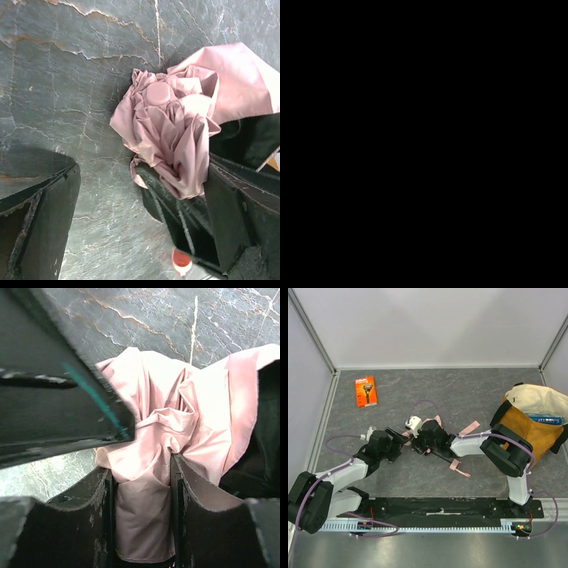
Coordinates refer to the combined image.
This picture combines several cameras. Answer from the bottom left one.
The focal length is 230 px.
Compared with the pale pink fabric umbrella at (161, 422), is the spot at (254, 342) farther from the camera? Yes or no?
yes
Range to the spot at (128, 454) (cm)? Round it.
12 cm
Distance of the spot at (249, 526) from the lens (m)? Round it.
0.04 m
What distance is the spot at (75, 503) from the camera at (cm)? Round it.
7 cm
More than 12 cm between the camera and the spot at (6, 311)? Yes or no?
no
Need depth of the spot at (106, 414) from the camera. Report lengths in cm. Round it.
9 cm
